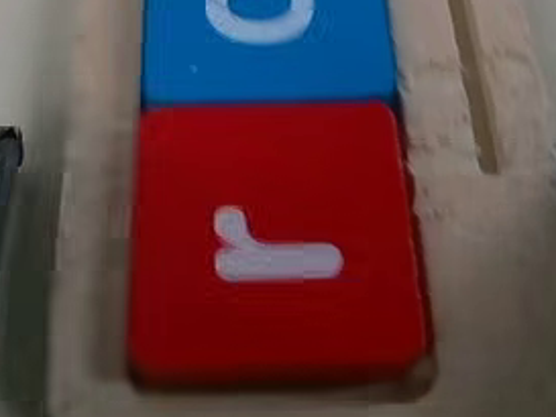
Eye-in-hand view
Q1. What's the distance from my viewpoint to point [516, 194], in cm? Round it.
A1. 9 cm

Q2. How much distance separates the camera from point [314, 340], in cm? Round it.
A2. 8 cm

Q3. How far back from the lens is point [196, 169], in cm? Round it.
A3. 9 cm

Q4. Camera distance of point [383, 230], in cm? Round it.
A4. 8 cm

Q5. the depth at point [37, 267], in cm? Round it.
A5. 10 cm

Q6. How far from the camera would you say point [253, 23] is, in cm? Round it.
A6. 10 cm

Q7. I'd like the distance from the camera to point [15, 98]. Use cm. Round it.
A7. 11 cm

